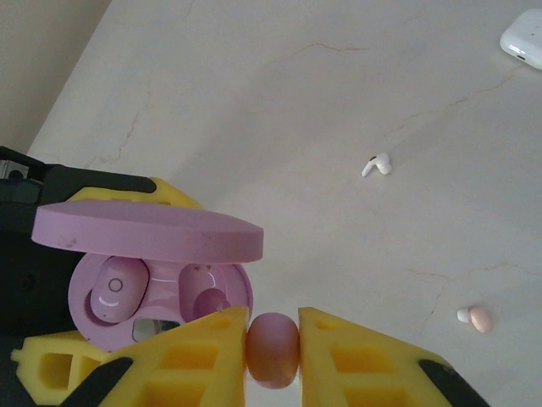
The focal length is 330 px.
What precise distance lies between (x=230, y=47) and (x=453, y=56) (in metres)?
0.281

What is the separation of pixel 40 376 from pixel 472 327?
0.326m

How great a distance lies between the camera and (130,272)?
102 millimetres

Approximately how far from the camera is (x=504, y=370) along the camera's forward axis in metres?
0.283

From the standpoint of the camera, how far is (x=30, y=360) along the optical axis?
0.105 metres

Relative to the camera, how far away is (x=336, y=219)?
1.187 ft

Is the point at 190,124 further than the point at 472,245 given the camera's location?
Yes

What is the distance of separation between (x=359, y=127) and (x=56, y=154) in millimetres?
494

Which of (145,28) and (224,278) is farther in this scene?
(145,28)

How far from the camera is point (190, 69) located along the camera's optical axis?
0.482 meters

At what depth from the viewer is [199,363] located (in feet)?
0.238

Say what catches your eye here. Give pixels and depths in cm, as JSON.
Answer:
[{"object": "white case", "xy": [525, 38], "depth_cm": 31.1}, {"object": "white bud", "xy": [377, 164], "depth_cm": 34.6}, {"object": "peach bud", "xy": [478, 319], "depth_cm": 28.9}, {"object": "purple earbud", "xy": [273, 356], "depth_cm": 8.3}]

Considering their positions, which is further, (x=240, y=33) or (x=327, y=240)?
(x=240, y=33)

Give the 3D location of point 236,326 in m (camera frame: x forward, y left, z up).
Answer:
(0.078, 0.008, -0.029)

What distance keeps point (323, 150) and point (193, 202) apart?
0.917 ft

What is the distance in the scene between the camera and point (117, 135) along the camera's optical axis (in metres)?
0.511

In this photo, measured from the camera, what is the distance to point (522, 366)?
27.9 centimetres

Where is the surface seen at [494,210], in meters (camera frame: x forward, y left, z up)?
(0.309, -0.211, -0.007)
